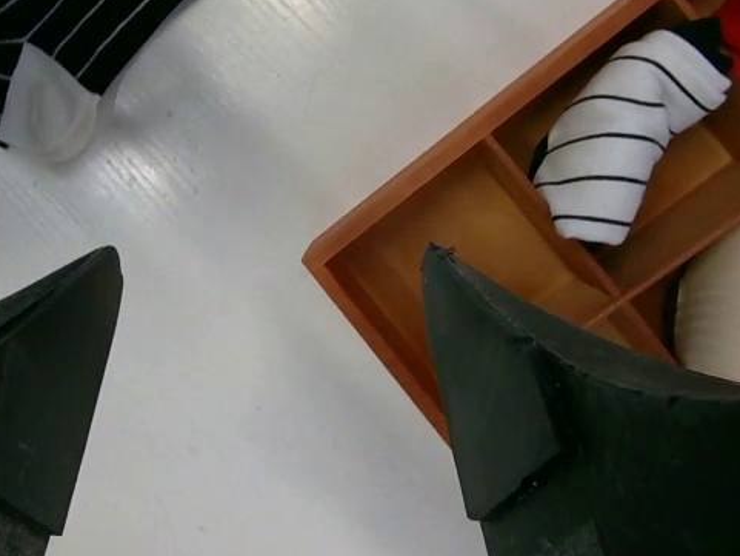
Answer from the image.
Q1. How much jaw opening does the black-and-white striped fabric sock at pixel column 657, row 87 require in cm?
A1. Roughly 3.8 cm

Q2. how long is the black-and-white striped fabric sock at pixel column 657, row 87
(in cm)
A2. Roughly 8.2 cm

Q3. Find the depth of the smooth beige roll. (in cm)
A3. Roughly 22.9 cm

